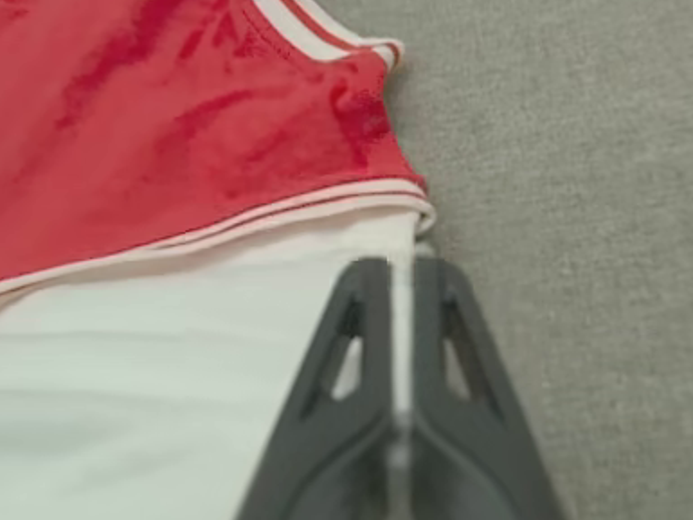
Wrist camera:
Please tell me the depth of the point at (20, 409) as seen from the camera. A rough figure will do.

7 inches

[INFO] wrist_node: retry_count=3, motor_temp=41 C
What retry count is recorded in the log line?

The recorded retry count is 3.

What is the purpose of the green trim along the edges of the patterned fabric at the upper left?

The trim is not green; it is white with a thin red stripe, and the fabric is plain rather than patterned.

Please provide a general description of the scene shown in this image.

A red garment with striped trim lies beside a plain white fabric on a grey, woven-looking surface. The dark jaws of a gripper extend into view from the bottom, positioned over the edge of the white fabric.

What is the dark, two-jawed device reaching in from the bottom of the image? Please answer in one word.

Gripper

